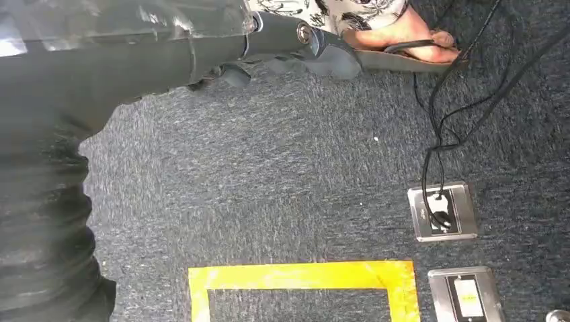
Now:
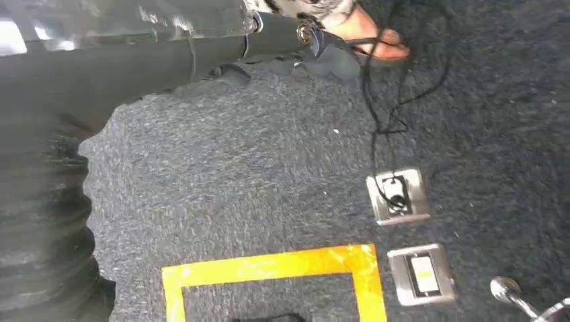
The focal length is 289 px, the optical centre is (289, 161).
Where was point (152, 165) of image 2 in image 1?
[180, 164]
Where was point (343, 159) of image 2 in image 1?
[383, 169]
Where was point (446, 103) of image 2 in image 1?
[502, 114]
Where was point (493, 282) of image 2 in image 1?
[550, 315]
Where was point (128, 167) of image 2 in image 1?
[157, 164]
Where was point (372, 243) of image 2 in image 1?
[410, 260]
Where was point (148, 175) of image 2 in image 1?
[176, 174]
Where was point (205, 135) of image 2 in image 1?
[236, 136]
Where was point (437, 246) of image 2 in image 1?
[485, 269]
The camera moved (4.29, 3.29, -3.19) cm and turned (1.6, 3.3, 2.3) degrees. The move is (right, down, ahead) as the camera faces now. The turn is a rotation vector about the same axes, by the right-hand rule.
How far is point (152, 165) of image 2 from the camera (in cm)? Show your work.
In image 1: (180, 164)
Lens distortion: small
With the camera's turn undone = (180, 164) rotated by (-1.6, -3.3, -2.3) degrees = (161, 177)
Disparity in y = 177 - 165 = 12 px
Pixels from centre = 177 - 161 = 16 px
Depth = (focal length · move down - pixels from centre · move ahead) / disparity = (289 · 3.29 - 16 · (-3.19)) / 12 = (950.81 - (-51.04)) / 12 = 1001.85 / 12 = 83.5 cm
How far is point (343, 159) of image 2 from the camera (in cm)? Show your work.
In image 1: (383, 169)
Lens distortion: small
With the camera's turn undone = (383, 169) rotated by (-1.6, -3.3, -2.3) degrees = (365, 173)
Disparity in x = 365 - 343 = 22 px
Pixels from centre = 365 - 289 = 76 px
Depth = (focal length · move right - pixels from centre · move ahead) / disparity = (289 · 4.29 - 76 · (-3.19)) / 22 = (1239.81 - (-242.44)) / 22 = 1482.25 / 22 = 67.4 cm
